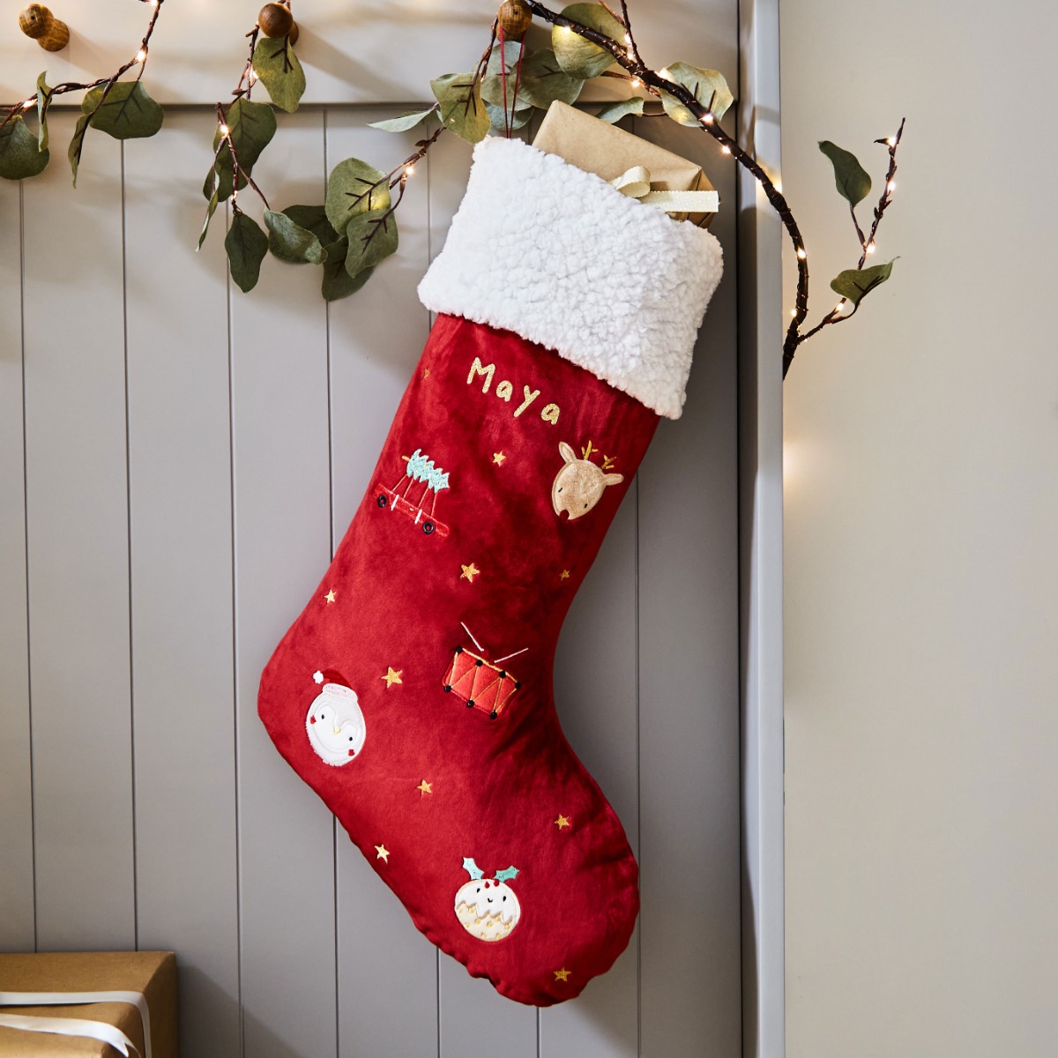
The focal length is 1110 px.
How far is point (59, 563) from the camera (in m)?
0.81
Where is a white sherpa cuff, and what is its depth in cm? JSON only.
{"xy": [577, 271], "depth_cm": 69.6}
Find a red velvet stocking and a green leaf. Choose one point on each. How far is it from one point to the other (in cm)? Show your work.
Red velvet stocking: pixel (475, 636), depth ~ 72.6 cm
Green leaf: pixel (245, 142), depth ~ 75.6 cm
Difference in the image plane ~ 37.0 cm
Depth difference = 75.6 - 72.6 = 3.0 cm
Total distance = sqrt(difference in the image plane**2 + depth difference**2) = sqrt(37.0**2 + 3.0**2) = 37.1 cm
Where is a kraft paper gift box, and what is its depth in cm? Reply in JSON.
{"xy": [617, 153], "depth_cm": 71.5}
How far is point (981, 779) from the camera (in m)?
0.93
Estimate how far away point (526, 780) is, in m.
0.73
